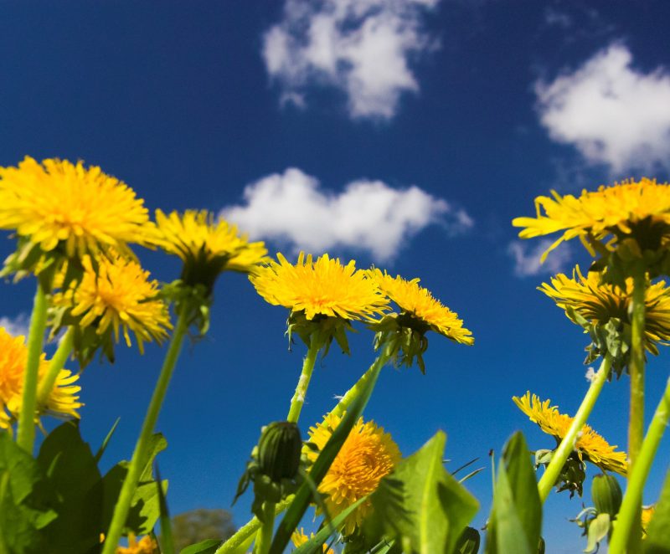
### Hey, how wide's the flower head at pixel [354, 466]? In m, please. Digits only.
0.039

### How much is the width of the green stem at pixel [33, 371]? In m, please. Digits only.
0.003

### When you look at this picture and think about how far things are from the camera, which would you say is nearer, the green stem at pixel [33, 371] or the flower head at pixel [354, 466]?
green stem

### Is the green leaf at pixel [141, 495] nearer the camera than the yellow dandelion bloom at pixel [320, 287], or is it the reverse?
green leaf

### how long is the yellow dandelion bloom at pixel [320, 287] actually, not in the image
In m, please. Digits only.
0.047

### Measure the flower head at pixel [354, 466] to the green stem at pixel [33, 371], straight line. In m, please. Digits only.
0.128

